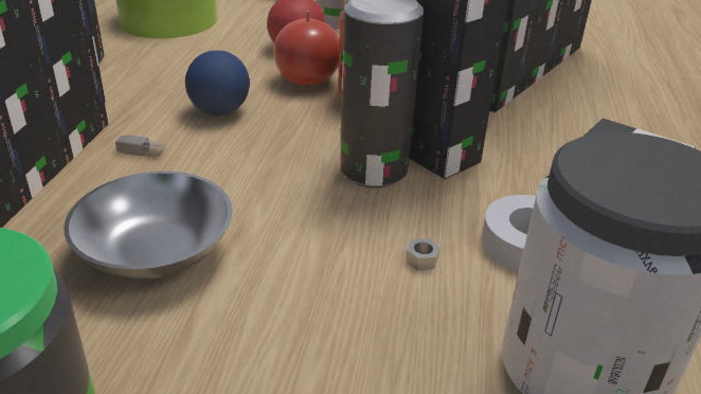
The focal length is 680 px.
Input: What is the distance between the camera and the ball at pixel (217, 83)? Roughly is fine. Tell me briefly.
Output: Approximately 564 mm.
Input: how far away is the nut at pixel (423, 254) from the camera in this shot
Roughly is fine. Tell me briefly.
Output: Somewhere near 435 mm.
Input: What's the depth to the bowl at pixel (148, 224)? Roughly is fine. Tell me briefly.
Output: It's about 460 mm away.
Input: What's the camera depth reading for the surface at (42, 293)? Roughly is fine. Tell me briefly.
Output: Maybe 261 mm.
